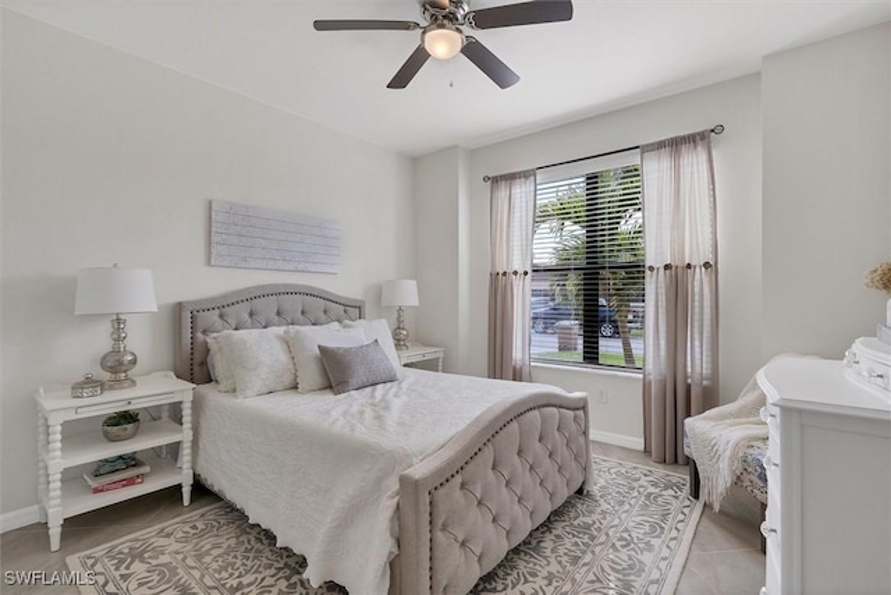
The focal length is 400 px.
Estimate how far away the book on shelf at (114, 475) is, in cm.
223.8
